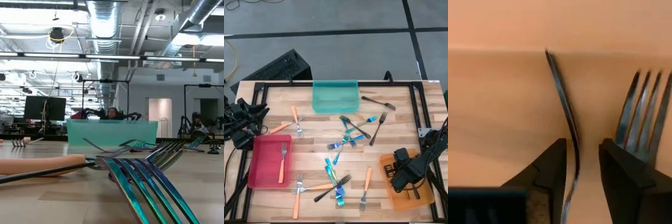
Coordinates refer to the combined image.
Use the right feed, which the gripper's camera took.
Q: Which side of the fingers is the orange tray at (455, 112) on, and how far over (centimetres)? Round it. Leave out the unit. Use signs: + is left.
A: +7
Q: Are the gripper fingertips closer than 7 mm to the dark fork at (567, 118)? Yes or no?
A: no
